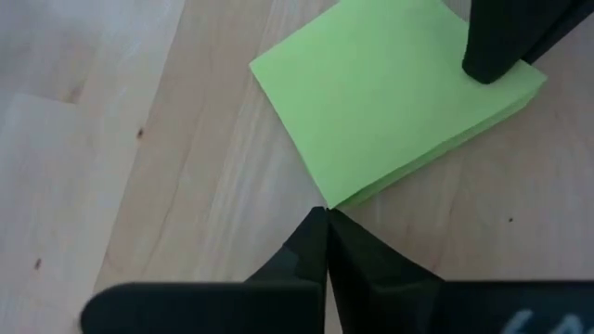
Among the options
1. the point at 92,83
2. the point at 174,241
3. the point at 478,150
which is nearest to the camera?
the point at 478,150

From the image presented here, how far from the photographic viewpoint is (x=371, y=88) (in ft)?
0.36

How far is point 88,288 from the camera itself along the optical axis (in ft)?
0.46

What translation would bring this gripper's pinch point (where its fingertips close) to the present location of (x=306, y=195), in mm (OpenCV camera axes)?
(-7, -9, 13)

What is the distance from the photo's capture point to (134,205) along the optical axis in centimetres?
14.0

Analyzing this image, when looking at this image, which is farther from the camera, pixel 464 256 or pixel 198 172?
pixel 198 172

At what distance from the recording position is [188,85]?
0.469 ft

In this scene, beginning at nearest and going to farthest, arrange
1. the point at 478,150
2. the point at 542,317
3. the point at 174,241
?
the point at 542,317 < the point at 478,150 < the point at 174,241

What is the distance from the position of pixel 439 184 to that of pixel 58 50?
0.682 feet

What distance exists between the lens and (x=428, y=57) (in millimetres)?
105

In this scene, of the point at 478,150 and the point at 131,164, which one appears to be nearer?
the point at 478,150

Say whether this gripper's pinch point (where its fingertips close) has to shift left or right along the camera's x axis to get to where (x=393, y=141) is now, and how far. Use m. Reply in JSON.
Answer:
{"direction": "right", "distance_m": 0.022}

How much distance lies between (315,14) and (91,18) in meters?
0.13

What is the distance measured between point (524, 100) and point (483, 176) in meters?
0.03

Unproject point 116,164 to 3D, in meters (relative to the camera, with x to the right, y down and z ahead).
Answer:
(-0.089, -0.002, 0.146)

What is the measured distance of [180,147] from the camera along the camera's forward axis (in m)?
0.14

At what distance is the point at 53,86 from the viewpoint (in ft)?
0.54

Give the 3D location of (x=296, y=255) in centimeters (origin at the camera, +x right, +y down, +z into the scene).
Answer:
(-0.1, 2.0, 7.0)

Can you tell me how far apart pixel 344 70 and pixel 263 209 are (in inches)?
2.51

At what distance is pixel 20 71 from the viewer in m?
0.17

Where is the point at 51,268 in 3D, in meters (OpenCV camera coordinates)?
(-0.121, 0.049, 0.146)

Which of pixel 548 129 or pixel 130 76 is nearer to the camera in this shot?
pixel 548 129

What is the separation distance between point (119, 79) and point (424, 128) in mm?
148

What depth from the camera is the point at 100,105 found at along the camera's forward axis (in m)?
0.15

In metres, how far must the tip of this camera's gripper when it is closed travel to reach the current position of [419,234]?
0.03

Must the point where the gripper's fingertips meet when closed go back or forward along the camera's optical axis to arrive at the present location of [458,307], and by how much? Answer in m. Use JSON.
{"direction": "back", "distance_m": 0.074}

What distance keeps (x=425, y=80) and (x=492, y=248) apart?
63 mm
